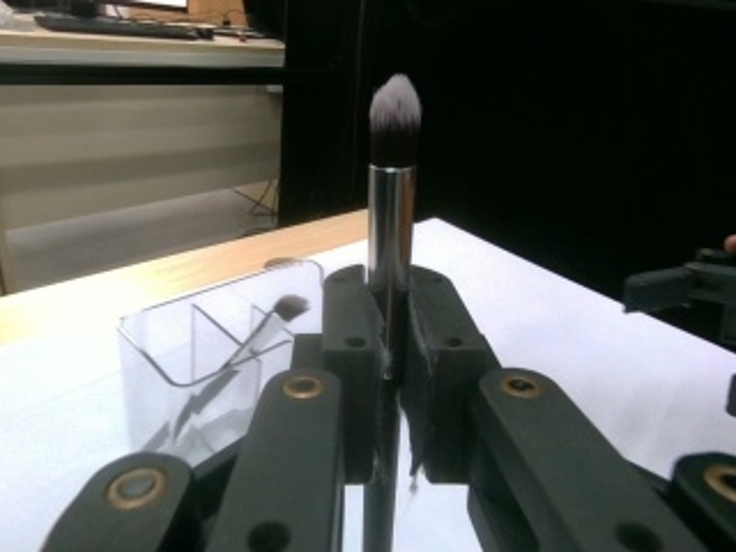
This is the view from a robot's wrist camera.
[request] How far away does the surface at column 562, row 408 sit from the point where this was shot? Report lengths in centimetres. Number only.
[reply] 6.9
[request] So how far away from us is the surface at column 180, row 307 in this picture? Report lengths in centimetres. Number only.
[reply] 25.5
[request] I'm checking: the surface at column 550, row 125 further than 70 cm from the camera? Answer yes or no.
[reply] yes
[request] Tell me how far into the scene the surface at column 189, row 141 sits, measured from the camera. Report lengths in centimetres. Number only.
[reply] 159.1
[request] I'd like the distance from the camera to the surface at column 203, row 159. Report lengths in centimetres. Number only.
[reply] 166.5
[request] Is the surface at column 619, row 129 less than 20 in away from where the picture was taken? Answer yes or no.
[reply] no
